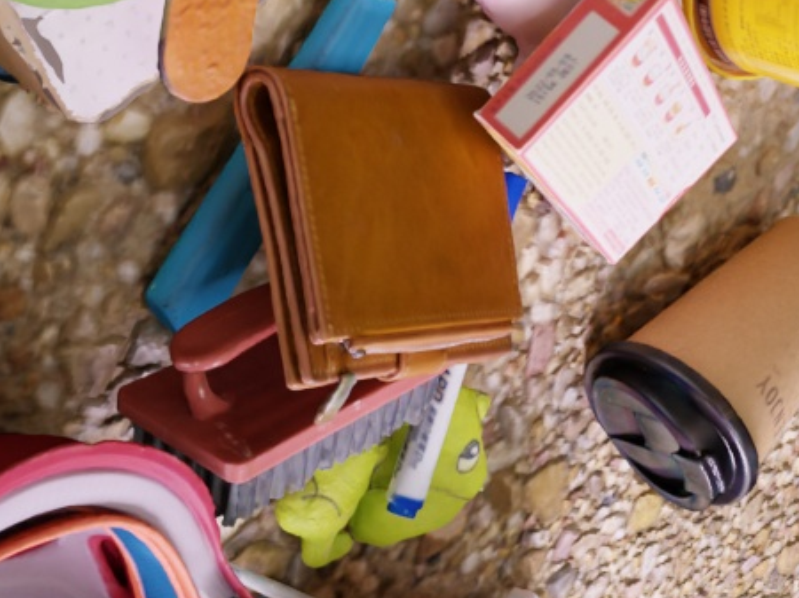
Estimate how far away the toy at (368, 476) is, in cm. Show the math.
Edge pixels: (277, 524), (491, 403)
Actual size across the view ≈ 10.4 cm
Apparent size = sqrt((491 - 277)^2 + (524 - 403)^2) = 246 px
Focal length ≈ 1630 px
Distance from the camera = focal length * actual size / apparent size = 1630 * 10.4 / 246 = 68.9 cm
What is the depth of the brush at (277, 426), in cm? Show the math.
Edge pixels: (214, 509), (434, 380)
Actual size across the view ≈ 9.4 cm
Apparent size = sqrt((434 - 214)^2 + (509 - 380)^2) = 255 px
Distance from the camera = focal length * actual size / apparent size = 1630 * 9.4 / 255 = 60.1 cm
